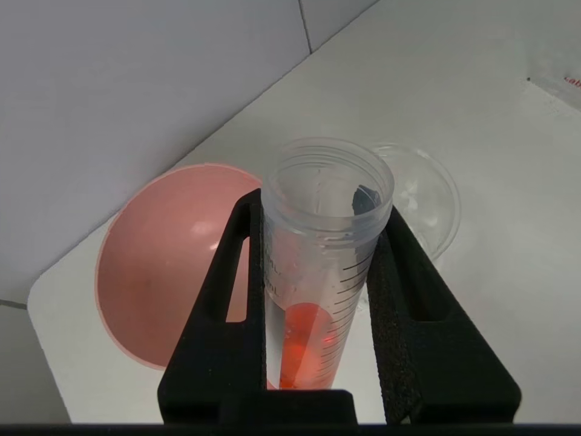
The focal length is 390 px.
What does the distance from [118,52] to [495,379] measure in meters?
0.308

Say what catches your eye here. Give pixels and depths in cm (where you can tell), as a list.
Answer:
- tube (319, 266): 10.2 cm
- clear beaker (428, 193)

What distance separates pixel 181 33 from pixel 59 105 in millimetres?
107

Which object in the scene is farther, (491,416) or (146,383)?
(146,383)

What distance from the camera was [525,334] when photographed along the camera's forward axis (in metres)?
0.279

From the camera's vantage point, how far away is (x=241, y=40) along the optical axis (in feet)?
1.135

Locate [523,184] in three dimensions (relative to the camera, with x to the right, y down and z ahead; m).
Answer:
(0.187, -0.027, 0.317)

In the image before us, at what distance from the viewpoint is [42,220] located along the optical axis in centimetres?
34.0

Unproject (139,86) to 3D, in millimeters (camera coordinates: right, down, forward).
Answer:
(-123, -107, 312)

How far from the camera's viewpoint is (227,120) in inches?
15.94

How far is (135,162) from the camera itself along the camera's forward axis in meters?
0.363

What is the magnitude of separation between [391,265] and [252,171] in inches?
11.51

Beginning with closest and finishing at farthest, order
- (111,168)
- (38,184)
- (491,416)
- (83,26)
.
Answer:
(491,416) → (83,26) → (38,184) → (111,168)

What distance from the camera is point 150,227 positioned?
0.320 m

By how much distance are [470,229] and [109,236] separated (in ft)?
0.926

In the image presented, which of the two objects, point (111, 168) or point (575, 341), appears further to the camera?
point (111, 168)

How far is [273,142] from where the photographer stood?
0.383 meters

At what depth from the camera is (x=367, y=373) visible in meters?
0.292
